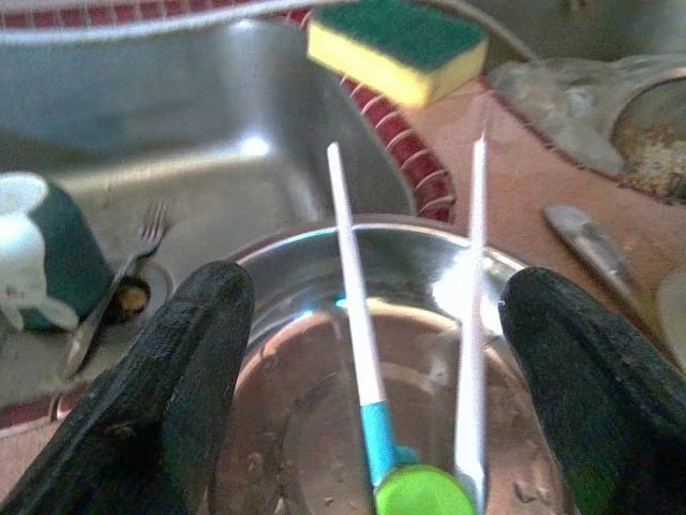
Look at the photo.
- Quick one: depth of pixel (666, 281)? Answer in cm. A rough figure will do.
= 17
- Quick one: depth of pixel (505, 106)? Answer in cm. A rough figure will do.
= 26
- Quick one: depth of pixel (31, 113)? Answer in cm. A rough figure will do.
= 35
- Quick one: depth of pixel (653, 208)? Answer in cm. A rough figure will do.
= 20
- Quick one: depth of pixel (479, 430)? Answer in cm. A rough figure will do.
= 11
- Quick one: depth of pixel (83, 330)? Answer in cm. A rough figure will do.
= 33
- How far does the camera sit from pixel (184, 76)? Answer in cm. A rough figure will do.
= 37
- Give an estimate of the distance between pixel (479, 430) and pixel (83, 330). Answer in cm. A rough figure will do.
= 33
